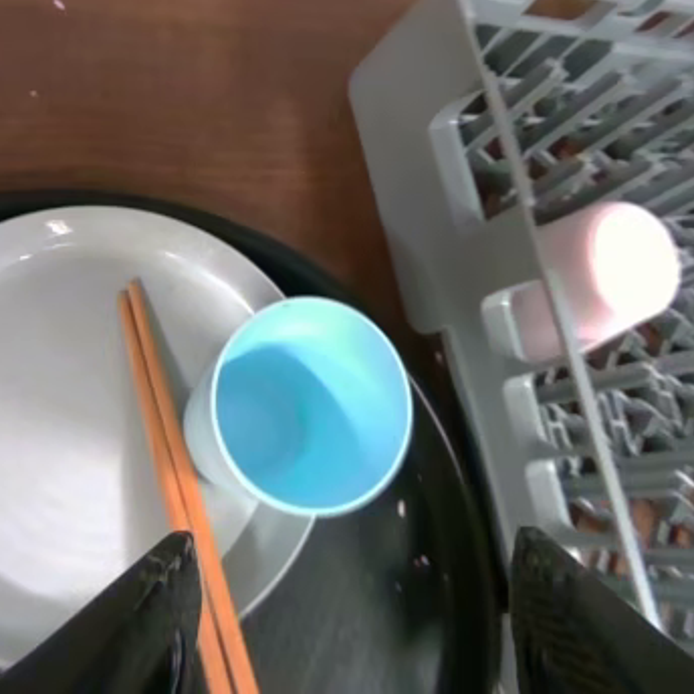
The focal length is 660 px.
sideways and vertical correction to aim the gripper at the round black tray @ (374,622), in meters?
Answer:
That's 0.007 m right and 0.190 m down.
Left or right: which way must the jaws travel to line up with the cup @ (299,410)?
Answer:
Left for the cup @ (299,410).
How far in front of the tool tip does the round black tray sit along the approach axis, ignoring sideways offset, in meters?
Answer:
0.149 m or so.
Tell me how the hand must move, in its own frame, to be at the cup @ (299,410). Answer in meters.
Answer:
You'd move 0.025 m left, 0.080 m down and 0.164 m forward.
